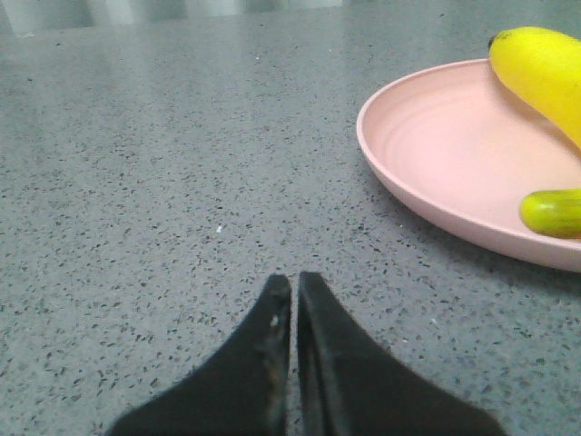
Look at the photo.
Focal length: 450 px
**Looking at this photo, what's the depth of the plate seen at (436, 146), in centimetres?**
Approximately 26.7 centimetres

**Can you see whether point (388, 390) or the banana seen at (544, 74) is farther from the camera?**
The banana seen at (544, 74)

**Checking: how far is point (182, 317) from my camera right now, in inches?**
Approximately 7.0 inches

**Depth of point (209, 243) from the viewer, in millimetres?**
Approximately 214 millimetres

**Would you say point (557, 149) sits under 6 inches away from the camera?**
No

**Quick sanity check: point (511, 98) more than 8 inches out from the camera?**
Yes

